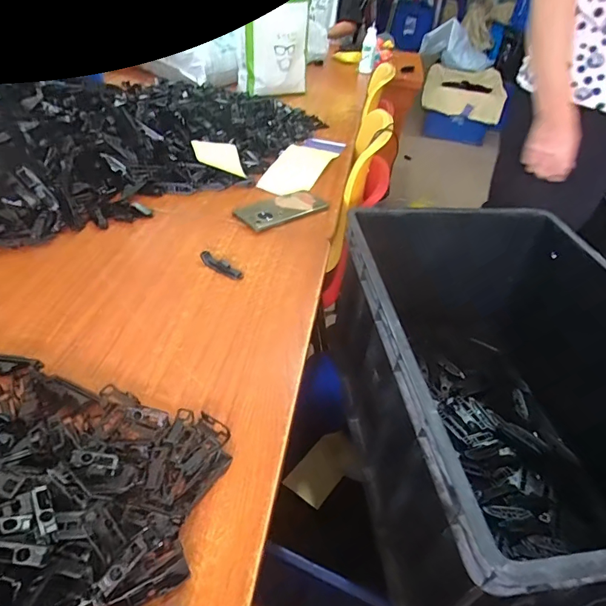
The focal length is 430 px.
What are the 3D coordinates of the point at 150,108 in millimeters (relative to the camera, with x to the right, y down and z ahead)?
(-328, -420, 918)

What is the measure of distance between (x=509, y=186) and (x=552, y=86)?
236 millimetres

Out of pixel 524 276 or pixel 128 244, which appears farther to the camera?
pixel 524 276

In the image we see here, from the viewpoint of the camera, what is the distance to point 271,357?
1.691 ft

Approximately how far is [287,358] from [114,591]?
0.276m

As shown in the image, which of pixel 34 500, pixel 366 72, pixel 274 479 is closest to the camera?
pixel 34 500

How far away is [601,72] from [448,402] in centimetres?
71.4

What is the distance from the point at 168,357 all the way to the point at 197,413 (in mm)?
94

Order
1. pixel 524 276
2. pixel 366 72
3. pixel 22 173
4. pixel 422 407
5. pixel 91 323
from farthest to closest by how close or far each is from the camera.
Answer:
pixel 366 72 > pixel 524 276 > pixel 22 173 > pixel 91 323 > pixel 422 407

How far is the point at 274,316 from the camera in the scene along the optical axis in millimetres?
572

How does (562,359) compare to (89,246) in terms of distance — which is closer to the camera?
(89,246)

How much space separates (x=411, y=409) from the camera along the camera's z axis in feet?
1.630

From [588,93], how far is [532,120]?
5.26 inches

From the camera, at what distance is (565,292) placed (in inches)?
32.16

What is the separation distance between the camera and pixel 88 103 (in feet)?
2.682

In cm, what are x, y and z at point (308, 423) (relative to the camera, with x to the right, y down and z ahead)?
(1.4, 28.7, 101.8)

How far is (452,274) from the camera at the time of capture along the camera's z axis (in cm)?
95.1

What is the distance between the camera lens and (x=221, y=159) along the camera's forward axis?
2.794 feet

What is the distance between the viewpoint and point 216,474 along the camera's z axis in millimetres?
401

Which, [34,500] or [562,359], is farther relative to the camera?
[562,359]

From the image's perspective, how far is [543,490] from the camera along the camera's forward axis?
2.296 feet

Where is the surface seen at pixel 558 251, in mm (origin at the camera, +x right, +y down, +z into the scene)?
(467, -95, 778)

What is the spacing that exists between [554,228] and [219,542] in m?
0.759
